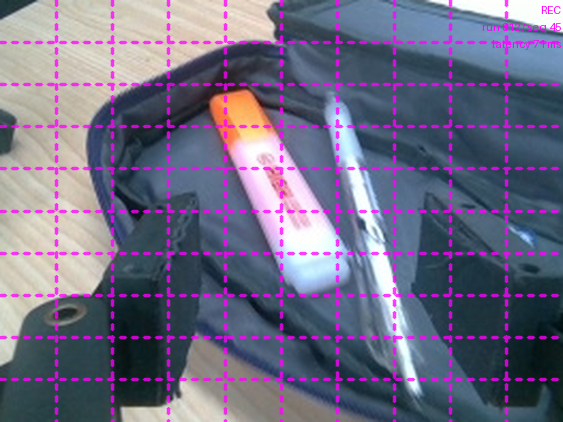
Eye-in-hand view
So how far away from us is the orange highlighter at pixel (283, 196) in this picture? ~7.4 inches
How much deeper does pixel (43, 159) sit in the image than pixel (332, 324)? ~3.9 inches
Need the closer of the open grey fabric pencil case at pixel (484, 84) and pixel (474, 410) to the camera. pixel (474, 410)
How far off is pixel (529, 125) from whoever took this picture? ~7.2 inches
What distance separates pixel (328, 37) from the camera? ~9.2 inches
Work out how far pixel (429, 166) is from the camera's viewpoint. ~8.1 inches
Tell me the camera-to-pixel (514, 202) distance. ~7.4 inches
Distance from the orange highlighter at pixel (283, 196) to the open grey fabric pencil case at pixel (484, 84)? ~3.7 inches
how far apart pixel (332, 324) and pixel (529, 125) ~4.3 inches
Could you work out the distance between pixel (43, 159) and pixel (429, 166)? ~8.2 inches
